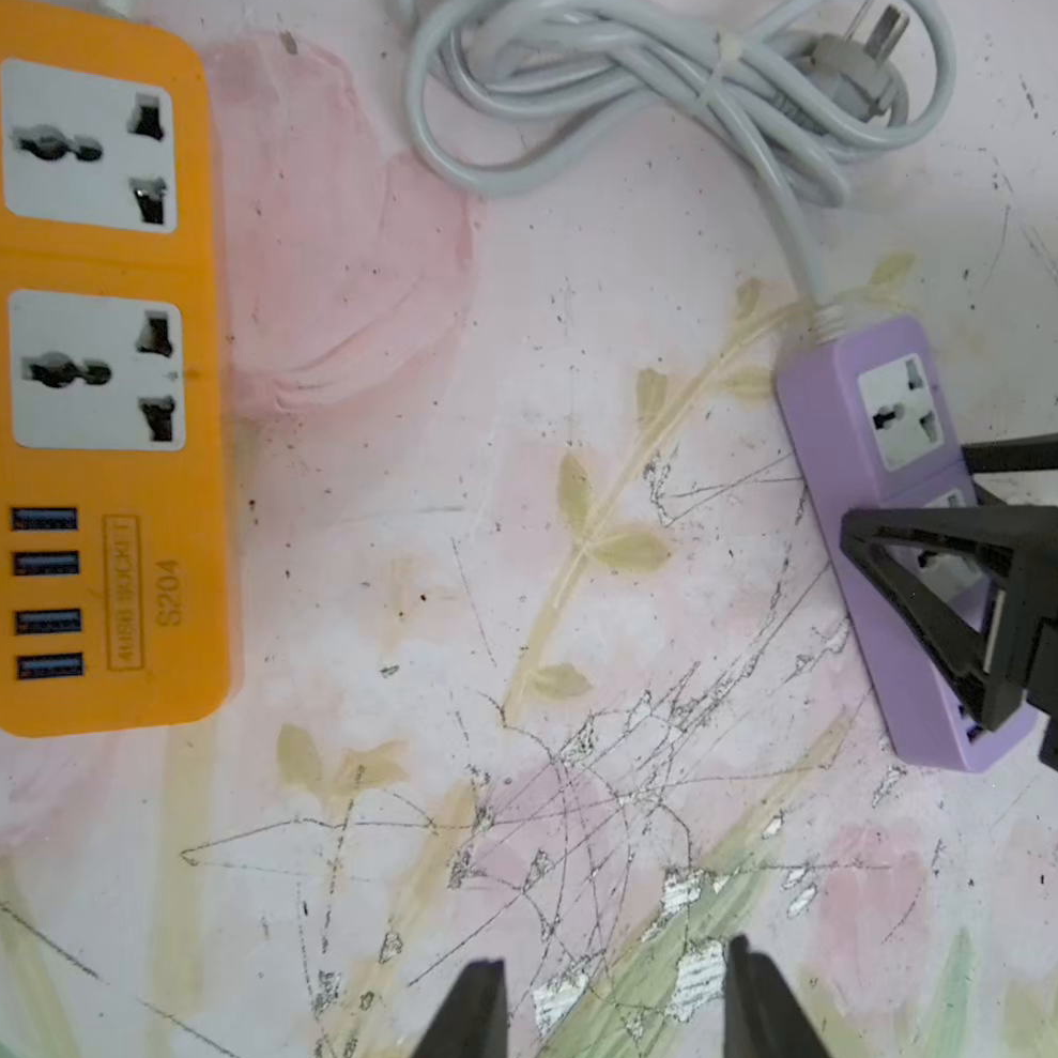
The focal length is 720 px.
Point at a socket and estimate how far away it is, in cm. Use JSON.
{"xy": [87, 125], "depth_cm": 16.9}
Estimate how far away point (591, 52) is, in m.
0.248
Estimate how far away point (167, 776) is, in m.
0.196
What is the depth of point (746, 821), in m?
0.264
